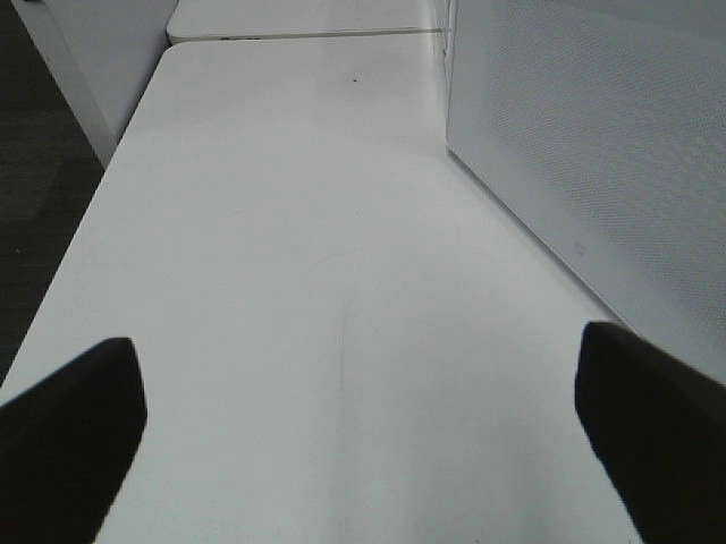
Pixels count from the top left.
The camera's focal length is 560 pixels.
Taking pixel (104, 489) as the reference, how far behind it is pixel (669, 220) in depth?
[A] 14 cm [B] 22 cm

[B]

Estimate the real-world distance between the bare white table at (283, 285) and pixel (104, 489).
[A] 35 cm [B] 20 cm

[A]

i need the depth for the bare white table at (283, 285)
[A] 45 cm [B] 76 cm [C] 27 cm [D] 126 cm

[A]

Pixel (486, 31) is it farther from camera than pixel (605, 24)?
[A] No [B] Yes

[B]

